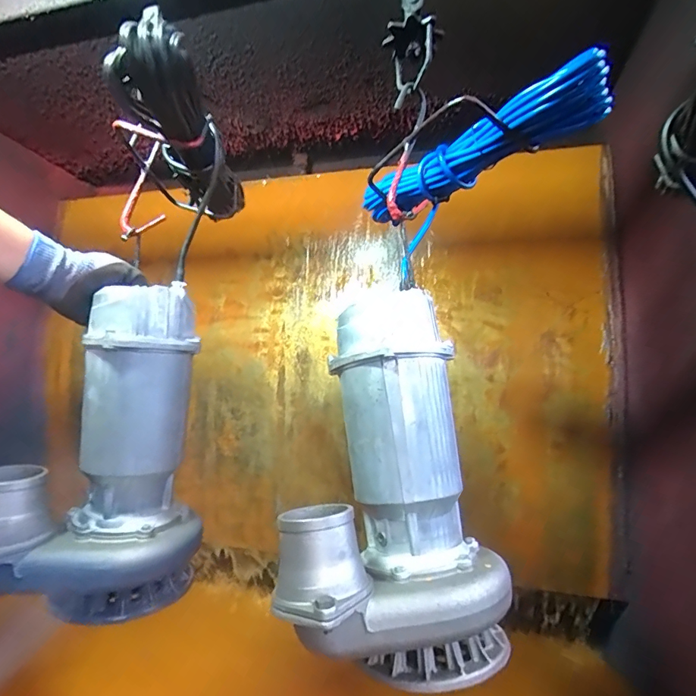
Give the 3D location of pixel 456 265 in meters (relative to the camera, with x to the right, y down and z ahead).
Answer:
(0.309, -0.236, 1.222)

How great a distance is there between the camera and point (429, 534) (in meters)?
0.441

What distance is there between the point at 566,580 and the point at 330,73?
146.5cm

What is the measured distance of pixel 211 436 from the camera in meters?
1.395

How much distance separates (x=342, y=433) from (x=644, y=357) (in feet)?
2.659

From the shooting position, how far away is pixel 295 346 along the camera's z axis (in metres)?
1.321

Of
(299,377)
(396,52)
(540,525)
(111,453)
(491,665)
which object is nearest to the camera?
(491,665)

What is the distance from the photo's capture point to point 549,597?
1.170m

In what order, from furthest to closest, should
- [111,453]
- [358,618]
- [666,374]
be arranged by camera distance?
1. [666,374]
2. [111,453]
3. [358,618]

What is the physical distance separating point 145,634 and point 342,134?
1617 mm

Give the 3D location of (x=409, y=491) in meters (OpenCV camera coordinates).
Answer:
(0.062, 0.145, 0.432)

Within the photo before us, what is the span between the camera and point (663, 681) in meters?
0.932

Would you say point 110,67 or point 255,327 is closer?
point 110,67

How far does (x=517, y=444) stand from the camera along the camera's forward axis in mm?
1124

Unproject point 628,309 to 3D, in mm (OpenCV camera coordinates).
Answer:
(735, -100, 1118)

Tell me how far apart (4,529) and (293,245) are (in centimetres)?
110.2

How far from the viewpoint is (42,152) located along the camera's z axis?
5.087ft

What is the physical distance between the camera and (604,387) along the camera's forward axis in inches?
43.58

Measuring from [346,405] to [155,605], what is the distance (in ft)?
1.111

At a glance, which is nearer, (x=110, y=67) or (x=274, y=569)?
(x=110, y=67)

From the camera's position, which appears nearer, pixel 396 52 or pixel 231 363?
pixel 396 52

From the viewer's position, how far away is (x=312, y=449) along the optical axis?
50.97 inches

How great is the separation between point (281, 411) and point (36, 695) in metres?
0.862
